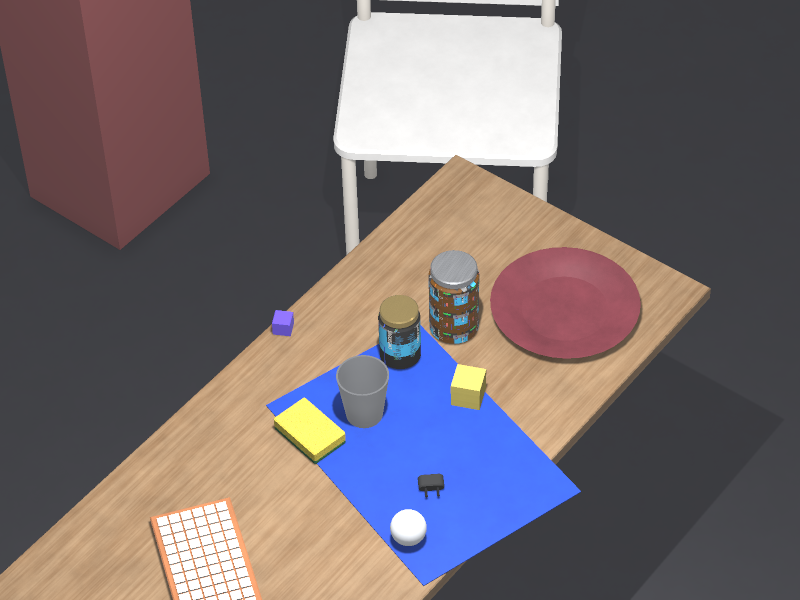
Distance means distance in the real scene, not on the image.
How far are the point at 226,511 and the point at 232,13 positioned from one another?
2.110 m

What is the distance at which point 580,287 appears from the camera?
387.2 cm

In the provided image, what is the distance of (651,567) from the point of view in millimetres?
4287

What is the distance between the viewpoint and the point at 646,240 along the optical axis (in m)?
4.863

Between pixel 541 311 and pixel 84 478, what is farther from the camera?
pixel 84 478

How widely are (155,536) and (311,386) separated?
39.0 centimetres

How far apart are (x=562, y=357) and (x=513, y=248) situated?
28.1 cm

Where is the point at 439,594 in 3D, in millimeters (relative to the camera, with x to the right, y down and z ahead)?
(75, 555, 4255)

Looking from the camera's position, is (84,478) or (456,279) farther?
(84,478)

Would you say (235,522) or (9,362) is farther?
(9,362)

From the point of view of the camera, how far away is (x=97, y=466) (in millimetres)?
4477

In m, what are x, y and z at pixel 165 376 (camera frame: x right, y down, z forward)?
(-0.481, 0.157, 4.631)

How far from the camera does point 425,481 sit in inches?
140.90

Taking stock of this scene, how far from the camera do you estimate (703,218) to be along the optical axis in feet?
16.090

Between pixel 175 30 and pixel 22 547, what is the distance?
1.111 m

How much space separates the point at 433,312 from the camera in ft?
12.331

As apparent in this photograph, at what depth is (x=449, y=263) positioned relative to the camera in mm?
3714

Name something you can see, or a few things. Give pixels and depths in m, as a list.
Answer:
- plate (565,302): 3.849 m
- sponge (309,430): 3.640 m
